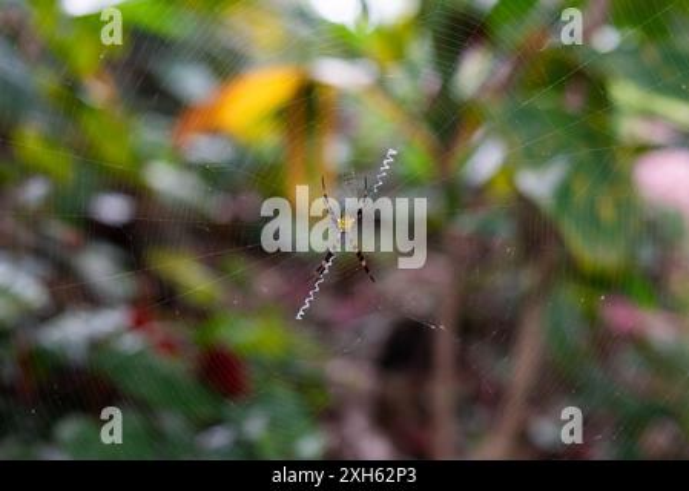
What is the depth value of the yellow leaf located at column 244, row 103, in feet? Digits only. 7
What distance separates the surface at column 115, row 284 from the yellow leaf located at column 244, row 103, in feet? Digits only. 1
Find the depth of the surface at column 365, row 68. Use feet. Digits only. 7
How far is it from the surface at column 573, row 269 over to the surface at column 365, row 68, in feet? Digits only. 1
